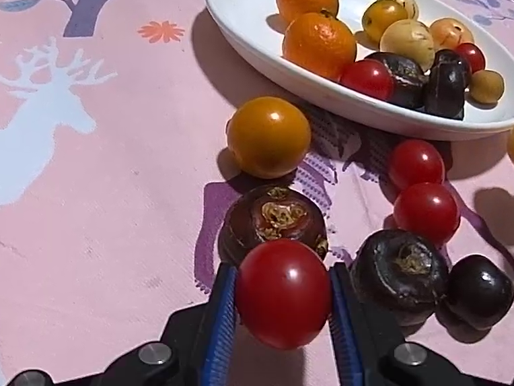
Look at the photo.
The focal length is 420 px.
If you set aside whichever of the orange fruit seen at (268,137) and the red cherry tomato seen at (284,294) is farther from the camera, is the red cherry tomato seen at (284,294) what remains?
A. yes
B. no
A
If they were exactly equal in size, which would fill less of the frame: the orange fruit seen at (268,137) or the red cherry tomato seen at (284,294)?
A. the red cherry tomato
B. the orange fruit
B
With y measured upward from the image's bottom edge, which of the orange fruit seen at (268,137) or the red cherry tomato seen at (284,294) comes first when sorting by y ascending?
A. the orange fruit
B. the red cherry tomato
B
